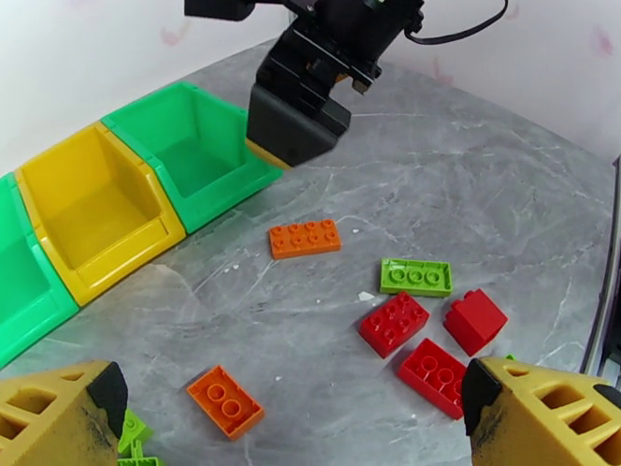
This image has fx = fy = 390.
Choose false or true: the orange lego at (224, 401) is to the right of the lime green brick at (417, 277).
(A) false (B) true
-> A
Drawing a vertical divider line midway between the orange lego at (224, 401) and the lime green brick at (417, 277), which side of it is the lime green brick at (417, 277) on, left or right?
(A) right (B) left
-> A
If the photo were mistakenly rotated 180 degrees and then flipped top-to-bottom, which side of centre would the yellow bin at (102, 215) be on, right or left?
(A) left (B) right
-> B
